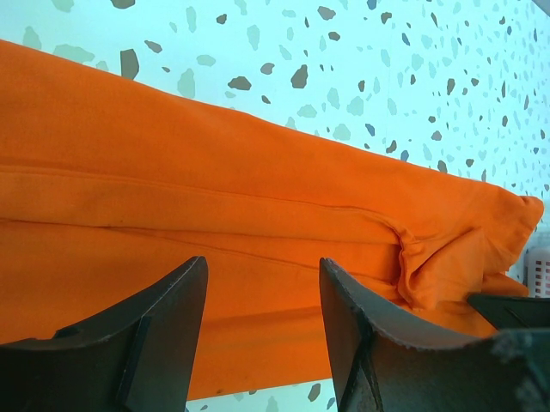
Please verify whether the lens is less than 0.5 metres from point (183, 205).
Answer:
Yes.
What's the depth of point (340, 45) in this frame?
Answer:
0.308 metres.
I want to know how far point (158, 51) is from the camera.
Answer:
0.221 metres.
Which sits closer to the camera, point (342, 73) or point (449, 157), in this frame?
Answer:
Point (342, 73).
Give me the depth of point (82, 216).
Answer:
0.186 metres.
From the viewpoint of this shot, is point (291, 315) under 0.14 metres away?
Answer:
No.
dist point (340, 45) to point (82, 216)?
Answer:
0.259 metres.
